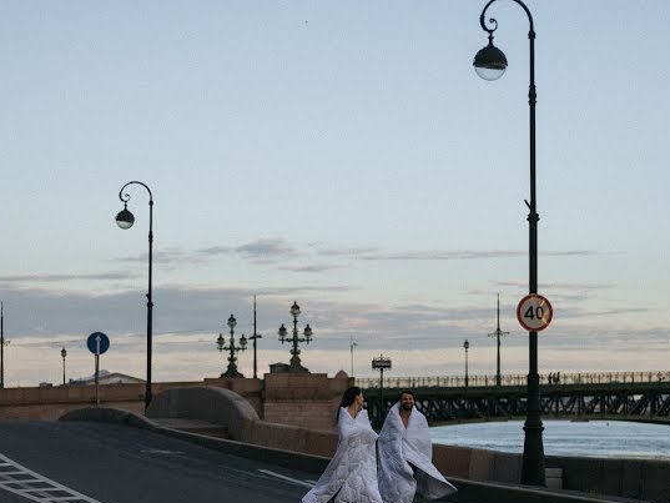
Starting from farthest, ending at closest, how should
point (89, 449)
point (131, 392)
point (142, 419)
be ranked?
point (131, 392)
point (142, 419)
point (89, 449)

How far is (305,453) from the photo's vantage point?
2772 cm

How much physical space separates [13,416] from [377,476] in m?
61.4

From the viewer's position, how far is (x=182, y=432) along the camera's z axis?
3410 cm

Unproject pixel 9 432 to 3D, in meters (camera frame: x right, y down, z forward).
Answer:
(-8.10, 4.50, 34.74)

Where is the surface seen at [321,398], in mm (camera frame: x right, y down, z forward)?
(-723, 7760, 73836)

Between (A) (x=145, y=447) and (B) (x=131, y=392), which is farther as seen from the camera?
(B) (x=131, y=392)

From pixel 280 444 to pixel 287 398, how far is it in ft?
134

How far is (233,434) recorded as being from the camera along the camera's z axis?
36108mm

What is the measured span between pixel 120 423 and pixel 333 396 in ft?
116

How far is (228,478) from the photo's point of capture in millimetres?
23903

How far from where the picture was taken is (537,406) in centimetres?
2137

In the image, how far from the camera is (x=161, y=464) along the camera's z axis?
26468mm

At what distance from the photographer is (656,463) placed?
20267 mm

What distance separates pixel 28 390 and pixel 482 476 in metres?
53.7

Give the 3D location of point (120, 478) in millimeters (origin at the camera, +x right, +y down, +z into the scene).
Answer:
(-3558, 3766, 23156)

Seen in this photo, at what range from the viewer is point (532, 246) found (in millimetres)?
21626

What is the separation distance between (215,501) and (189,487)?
2.26 metres

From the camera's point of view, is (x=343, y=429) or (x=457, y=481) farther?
(x=457, y=481)

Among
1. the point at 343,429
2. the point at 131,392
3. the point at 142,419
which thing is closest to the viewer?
the point at 343,429

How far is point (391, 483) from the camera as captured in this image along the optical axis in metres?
16.4

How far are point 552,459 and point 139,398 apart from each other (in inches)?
1966

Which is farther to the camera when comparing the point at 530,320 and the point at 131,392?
the point at 131,392
